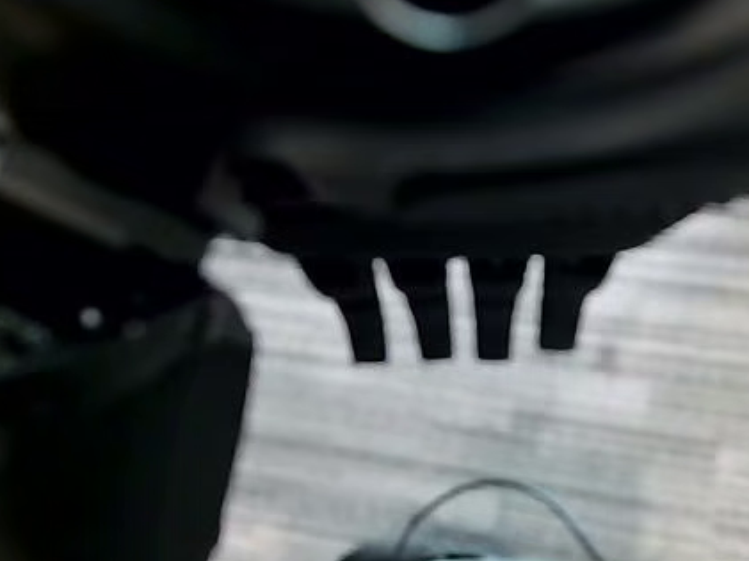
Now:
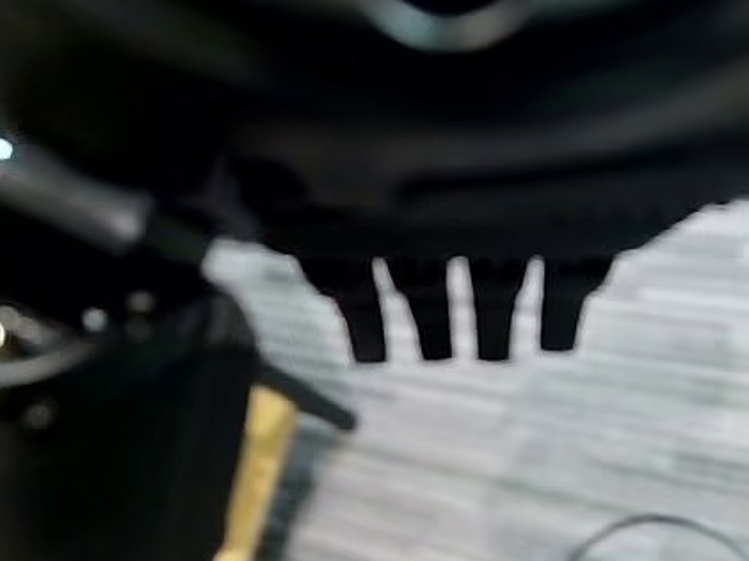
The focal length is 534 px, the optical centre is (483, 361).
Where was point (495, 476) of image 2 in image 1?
[340, 446]
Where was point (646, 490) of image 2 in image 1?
[485, 451]
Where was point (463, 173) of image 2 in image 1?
on the gripper
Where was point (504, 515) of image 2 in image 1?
[346, 486]
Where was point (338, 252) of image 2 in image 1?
on the gripper
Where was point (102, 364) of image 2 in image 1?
on the gripper
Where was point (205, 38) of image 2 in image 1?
on the gripper
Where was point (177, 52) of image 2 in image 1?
on the gripper
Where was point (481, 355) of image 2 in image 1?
on the gripper
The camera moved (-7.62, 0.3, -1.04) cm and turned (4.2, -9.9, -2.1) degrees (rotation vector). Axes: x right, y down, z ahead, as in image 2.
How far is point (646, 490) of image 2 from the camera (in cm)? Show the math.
Match in image 1: (485, 451)
Lens distortion: small
With the camera's turn undone = (485, 451) rotated by (-4.2, 9.9, 2.1) degrees = (575, 495)
Parallax in x = 575 − 646 = -71 px
Pixels from centre = 575 − 483 = 92 px
Depth = (focal length × move right − pixels from centre × move ahead) ÷ parallax = (534 × (-7.62) − 92 × (-1.04)) ÷ (-71) = (-4069.08 − (-95.68)) ÷ (-71) = -3973.4 ÷ (-71) = 56.0 cm
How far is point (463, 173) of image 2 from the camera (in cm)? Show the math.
Match in image 1: it moves with the camera, so can't triangulate
Depth by eye ≈ 5.8 cm
